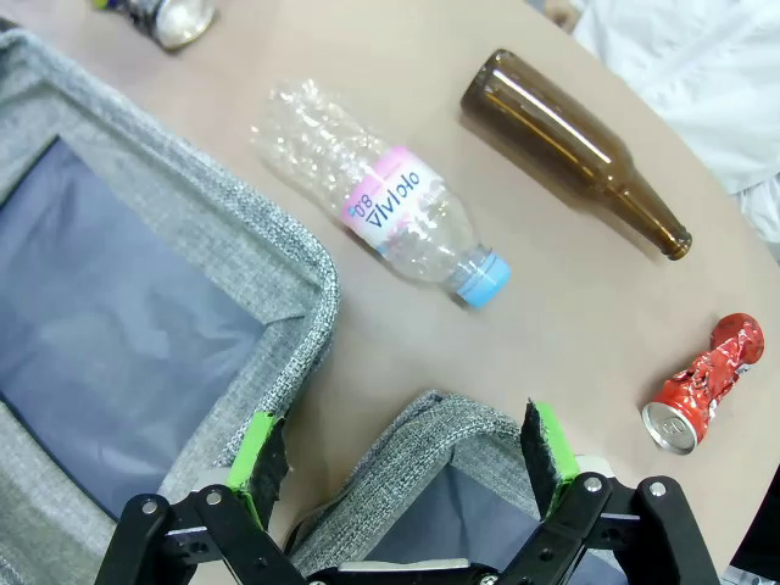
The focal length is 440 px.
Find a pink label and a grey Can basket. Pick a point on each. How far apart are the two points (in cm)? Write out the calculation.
Pink label: pixel (379, 201), depth ≈ 24.2 cm
Grey Can basket: pixel (445, 421), depth ≈ 17.9 cm
Offset in the image plane ≈ 10.9 cm
Depth offset = 24.2 − 17.9 = 6.3 cm
Total distance = √(offset in the image plane² + depth offset²) = √(10.9² + 6.3²) = 12.6 cm
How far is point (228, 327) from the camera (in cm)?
24.4
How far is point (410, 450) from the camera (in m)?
0.18
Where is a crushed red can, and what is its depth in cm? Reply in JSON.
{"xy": [701, 384], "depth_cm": 25.8}
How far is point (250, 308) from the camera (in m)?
0.24
